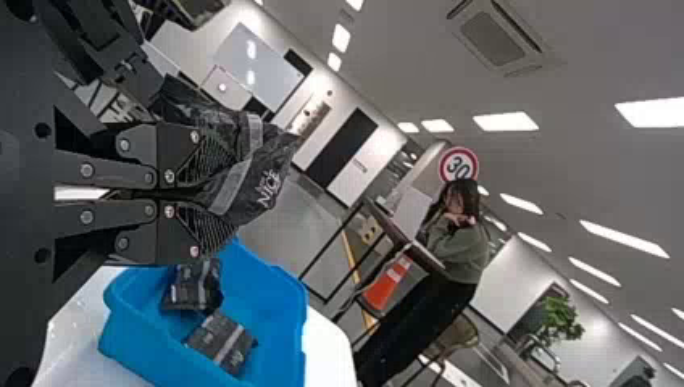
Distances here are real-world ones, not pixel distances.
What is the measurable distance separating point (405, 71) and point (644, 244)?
3622 mm

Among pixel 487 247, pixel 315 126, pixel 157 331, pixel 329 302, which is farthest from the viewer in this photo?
pixel 315 126

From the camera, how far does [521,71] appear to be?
317.0 centimetres

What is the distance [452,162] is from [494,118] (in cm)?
91.9

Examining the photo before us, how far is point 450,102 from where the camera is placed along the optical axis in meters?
4.735

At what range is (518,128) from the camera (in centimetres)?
401.4

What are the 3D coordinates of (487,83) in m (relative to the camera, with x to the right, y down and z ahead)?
(1.500, -1.161, 3.705)

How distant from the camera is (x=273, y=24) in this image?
22.335 ft

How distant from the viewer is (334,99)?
7.254 m

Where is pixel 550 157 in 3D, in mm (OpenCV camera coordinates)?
(2353, -403, 4012)

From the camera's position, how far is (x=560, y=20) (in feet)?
7.958

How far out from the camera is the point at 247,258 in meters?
0.620

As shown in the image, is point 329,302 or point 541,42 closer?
point 541,42

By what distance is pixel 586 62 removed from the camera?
2.563 meters

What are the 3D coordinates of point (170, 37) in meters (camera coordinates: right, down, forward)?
(-3.081, -2.696, 6.062)

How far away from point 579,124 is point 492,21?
126.6cm

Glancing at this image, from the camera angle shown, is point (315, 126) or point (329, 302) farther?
point (315, 126)

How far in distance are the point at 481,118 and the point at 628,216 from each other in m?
1.972

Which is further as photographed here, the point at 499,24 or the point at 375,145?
the point at 375,145

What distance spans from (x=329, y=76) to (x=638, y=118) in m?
5.609

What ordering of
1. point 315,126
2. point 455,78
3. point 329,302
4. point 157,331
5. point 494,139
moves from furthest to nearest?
point 315,126 → point 494,139 → point 455,78 → point 329,302 → point 157,331

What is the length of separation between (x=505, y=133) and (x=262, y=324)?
439.9cm

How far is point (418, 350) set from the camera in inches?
73.63
